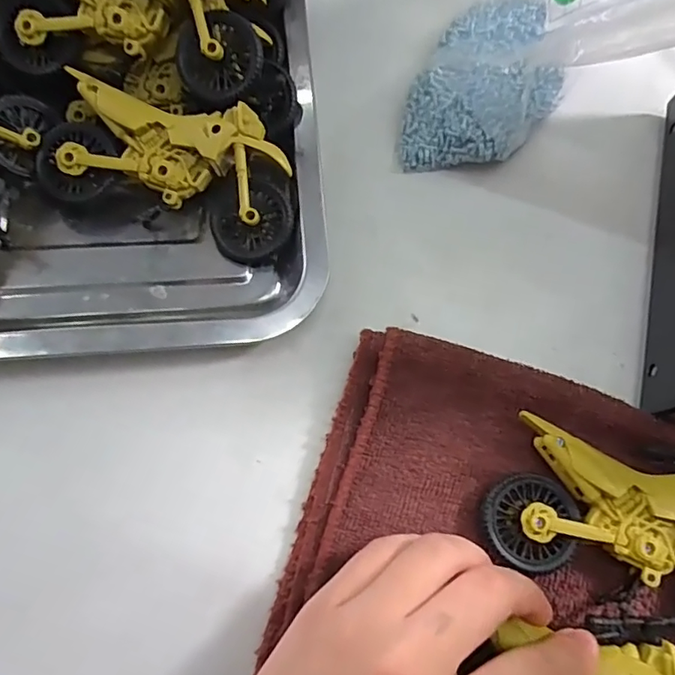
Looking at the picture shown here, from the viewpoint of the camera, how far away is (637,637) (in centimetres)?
20.0

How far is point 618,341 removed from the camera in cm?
25.6

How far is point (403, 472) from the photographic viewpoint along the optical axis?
226 mm

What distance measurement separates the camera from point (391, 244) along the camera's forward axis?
10.37 inches

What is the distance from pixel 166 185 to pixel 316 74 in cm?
9.9

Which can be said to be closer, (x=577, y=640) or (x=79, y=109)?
(x=577, y=640)

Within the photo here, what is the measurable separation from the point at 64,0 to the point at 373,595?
275 millimetres

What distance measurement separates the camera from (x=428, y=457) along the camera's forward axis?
0.228m

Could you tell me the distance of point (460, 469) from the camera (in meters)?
0.228

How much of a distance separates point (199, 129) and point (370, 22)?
13.1 centimetres

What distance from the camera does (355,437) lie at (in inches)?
8.89

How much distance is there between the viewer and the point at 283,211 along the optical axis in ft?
0.819

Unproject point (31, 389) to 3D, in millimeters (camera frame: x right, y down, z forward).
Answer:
(-129, 22, 228)

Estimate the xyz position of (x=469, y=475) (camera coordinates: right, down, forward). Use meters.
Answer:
(0.055, 0.058, 0.227)

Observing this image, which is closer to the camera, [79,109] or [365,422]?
[365,422]

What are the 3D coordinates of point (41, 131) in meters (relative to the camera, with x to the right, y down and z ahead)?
(-0.136, -0.095, 0.249)

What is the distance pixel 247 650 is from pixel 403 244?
187 mm

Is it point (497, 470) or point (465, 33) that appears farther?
point (465, 33)

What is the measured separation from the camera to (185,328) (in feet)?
0.744

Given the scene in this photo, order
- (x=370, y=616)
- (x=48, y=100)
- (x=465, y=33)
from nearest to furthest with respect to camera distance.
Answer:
(x=370, y=616) → (x=48, y=100) → (x=465, y=33)

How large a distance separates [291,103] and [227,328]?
11.7 centimetres

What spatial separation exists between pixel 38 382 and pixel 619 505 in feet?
0.791

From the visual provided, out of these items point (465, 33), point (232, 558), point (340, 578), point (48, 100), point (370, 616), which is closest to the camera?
point (370, 616)
